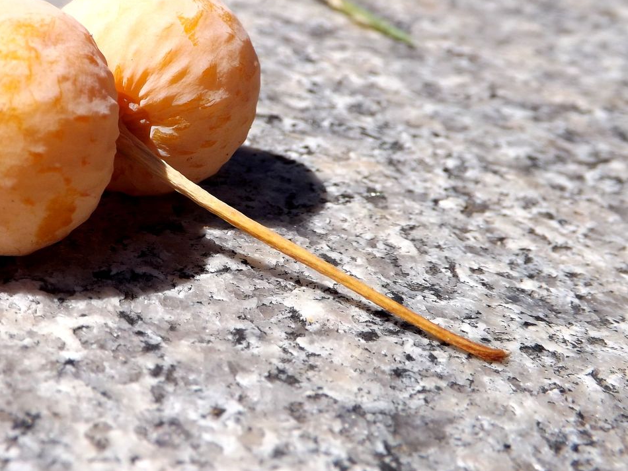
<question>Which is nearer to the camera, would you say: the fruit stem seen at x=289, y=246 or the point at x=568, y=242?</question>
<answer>the fruit stem seen at x=289, y=246</answer>
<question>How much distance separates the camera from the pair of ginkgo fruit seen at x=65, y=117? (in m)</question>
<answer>0.103m</answer>
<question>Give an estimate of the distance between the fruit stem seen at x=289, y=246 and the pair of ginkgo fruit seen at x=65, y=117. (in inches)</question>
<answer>0.9in</answer>
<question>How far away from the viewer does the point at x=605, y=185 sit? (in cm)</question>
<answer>14.5cm</answer>
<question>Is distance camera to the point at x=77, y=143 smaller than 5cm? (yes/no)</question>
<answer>no</answer>
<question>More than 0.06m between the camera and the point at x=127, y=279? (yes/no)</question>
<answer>yes</answer>
